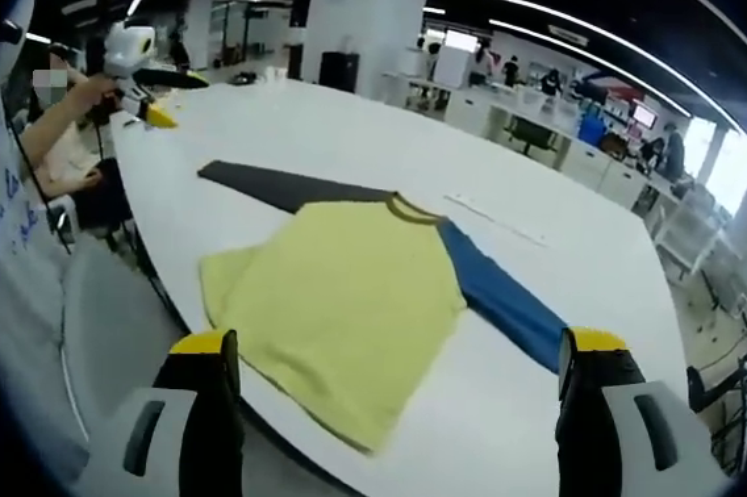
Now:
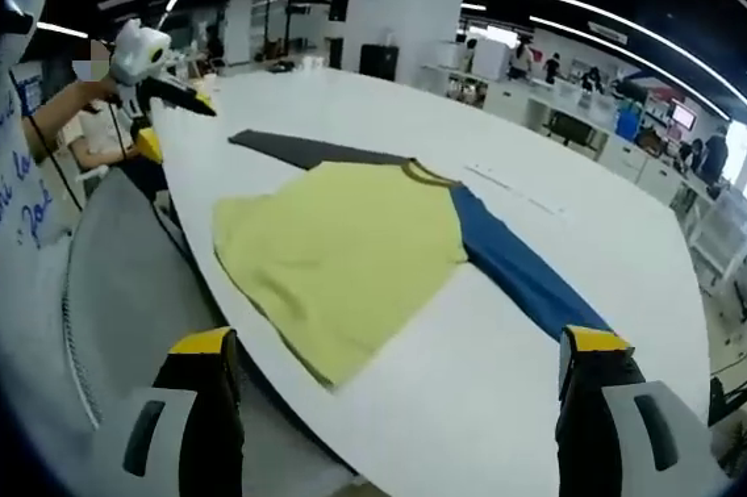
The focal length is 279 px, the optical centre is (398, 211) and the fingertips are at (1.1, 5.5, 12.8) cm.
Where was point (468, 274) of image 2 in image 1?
[470, 321]
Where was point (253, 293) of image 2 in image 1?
[267, 370]
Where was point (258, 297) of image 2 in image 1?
[274, 374]
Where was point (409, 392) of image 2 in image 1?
[438, 444]
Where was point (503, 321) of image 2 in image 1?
[508, 367]
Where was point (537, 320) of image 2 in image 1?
[539, 358]
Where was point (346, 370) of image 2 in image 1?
[379, 436]
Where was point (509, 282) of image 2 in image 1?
[508, 323]
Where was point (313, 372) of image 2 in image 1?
[350, 443]
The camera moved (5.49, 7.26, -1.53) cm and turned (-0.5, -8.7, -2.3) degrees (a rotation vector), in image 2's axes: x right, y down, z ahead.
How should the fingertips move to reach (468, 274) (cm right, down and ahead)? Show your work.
Same point in image 1: (470, 321)
Lens distortion: too large to triangulate
Depth ~ 36.6 cm
Right of the camera ~ 9.6 cm
Down from the camera ~ 8.6 cm
Offset = (right, down, depth) - fingertips = (9.6, 8.6, 36.6) - (1.1, 5.5, 12.8) = (8.5, 3.1, 23.8) cm
Is that point where the fingertips would close? no
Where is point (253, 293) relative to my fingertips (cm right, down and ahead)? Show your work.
Same point in image 1: (267, 370)
Lens distortion: too large to triangulate
Depth ~ 28.7 cm
Right of the camera ~ -17.2 cm
Down from the camera ~ 9.7 cm
Offset = (right, down, depth) - fingertips = (-17.2, 9.7, 28.7) - (1.1, 5.5, 12.8) = (-18.3, 4.2, 15.9) cm
Is that point where the fingertips would close? no
